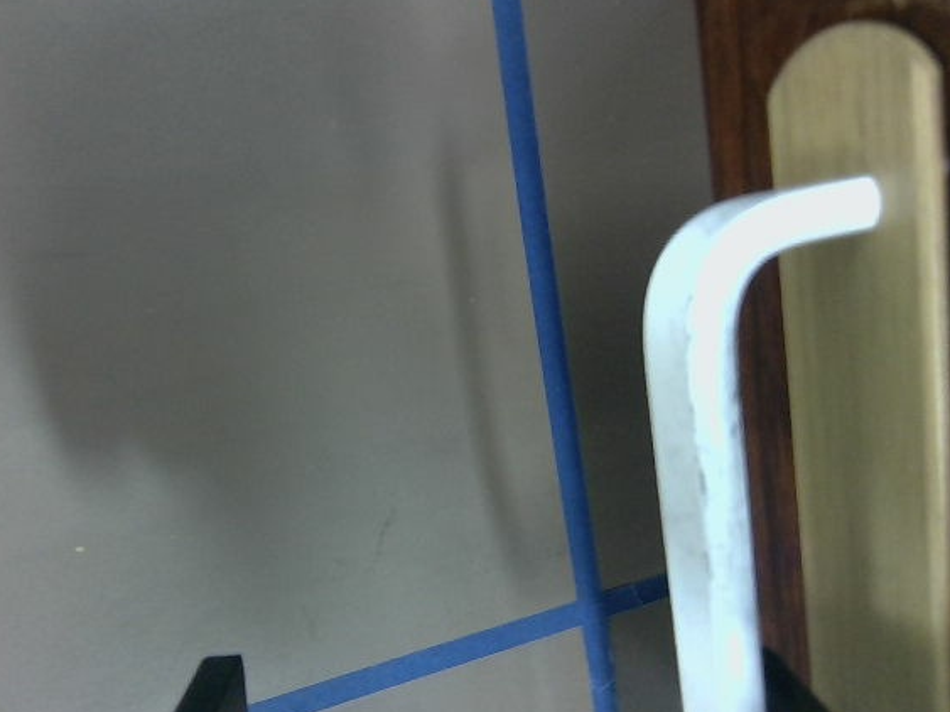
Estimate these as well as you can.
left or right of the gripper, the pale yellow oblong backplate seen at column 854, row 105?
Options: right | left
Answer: right
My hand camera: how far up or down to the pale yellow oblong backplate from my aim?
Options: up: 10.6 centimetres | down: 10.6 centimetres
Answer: up: 10.6 centimetres
